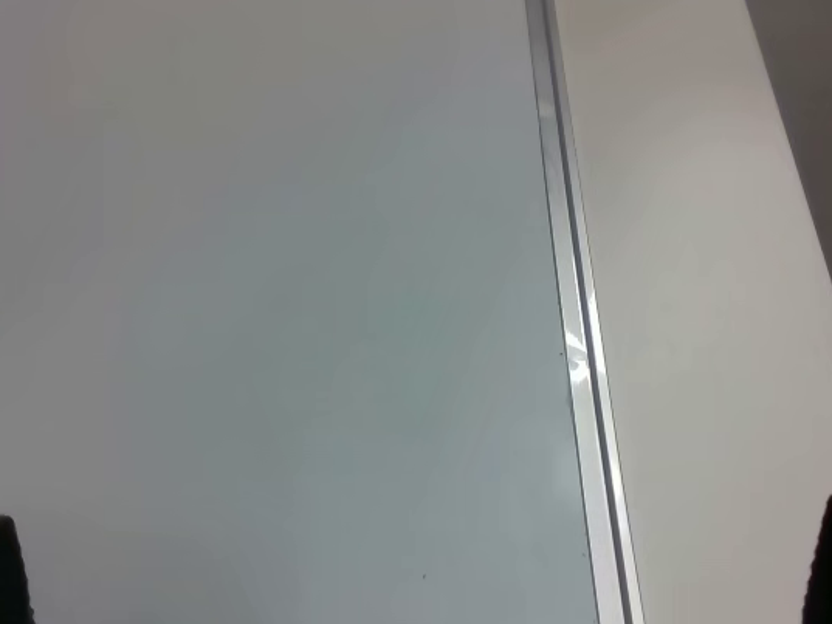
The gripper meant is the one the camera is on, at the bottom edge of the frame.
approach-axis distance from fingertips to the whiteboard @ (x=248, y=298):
0.32 m
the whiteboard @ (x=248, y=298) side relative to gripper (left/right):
left
